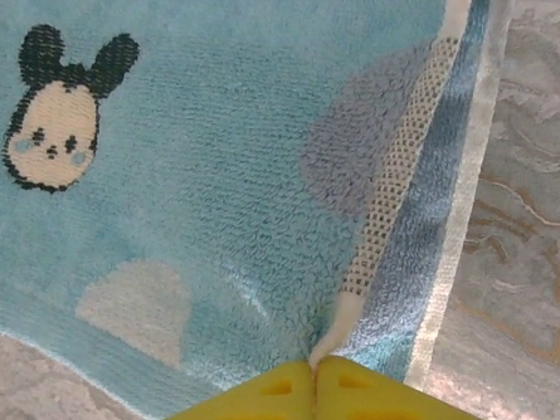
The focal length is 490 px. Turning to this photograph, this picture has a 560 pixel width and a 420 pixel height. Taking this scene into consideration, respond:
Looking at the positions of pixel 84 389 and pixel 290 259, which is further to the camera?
pixel 84 389

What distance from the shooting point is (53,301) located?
0.525 ft

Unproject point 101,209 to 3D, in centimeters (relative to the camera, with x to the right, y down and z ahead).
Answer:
(-5.6, 0.0, 15.7)

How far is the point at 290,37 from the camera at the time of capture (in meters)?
0.14

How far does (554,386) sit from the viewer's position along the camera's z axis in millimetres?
136

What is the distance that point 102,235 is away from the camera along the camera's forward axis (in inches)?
6.14

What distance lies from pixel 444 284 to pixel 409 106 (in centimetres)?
5.1

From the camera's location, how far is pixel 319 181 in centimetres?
12.6

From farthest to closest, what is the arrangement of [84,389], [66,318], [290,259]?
[84,389] > [66,318] > [290,259]

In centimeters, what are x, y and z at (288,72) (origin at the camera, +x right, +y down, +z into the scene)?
(0.3, -3.9, 13.7)

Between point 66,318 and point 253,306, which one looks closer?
point 253,306

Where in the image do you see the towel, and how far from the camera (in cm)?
(194, 86), 14.7 cm

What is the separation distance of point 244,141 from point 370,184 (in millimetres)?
39

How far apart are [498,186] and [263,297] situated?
7.3 centimetres

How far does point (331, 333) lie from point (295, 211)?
0.03 meters

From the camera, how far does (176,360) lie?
140 millimetres

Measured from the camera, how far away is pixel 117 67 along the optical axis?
15.9cm

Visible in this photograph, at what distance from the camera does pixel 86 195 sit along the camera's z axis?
0.526 feet
